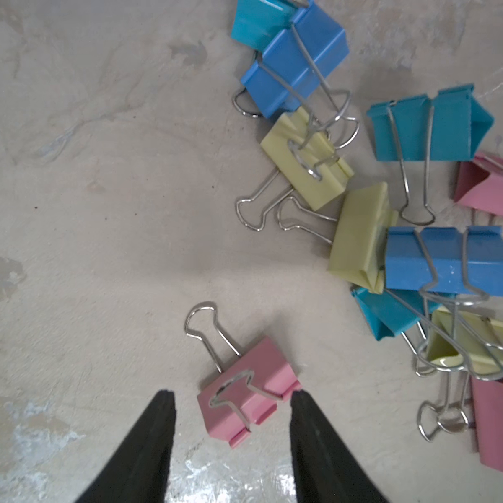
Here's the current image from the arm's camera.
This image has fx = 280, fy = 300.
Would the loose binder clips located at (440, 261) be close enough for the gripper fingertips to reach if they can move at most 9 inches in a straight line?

yes

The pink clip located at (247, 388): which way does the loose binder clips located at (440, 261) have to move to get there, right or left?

left

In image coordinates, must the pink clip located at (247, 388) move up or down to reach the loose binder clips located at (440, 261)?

up

